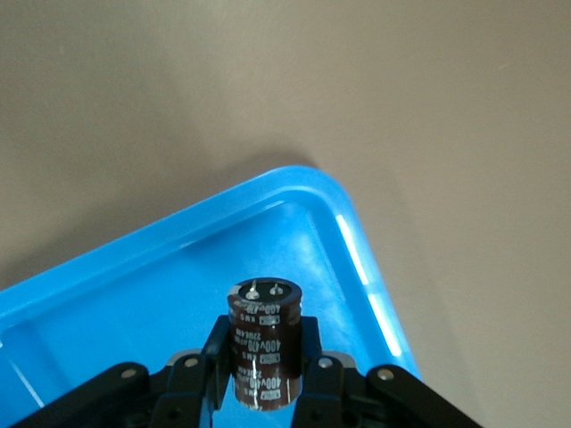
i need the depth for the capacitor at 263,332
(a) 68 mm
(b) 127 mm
b
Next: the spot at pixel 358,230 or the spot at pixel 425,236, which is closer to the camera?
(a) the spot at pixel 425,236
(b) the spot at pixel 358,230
b
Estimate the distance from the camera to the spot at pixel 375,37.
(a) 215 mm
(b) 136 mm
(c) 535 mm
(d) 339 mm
a
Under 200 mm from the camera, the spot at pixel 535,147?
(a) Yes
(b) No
b
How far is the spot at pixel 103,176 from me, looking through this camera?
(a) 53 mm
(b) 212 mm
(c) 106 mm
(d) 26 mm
b
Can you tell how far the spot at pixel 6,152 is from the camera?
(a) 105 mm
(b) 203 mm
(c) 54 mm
b
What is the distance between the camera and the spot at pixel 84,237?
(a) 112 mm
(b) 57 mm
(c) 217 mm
c
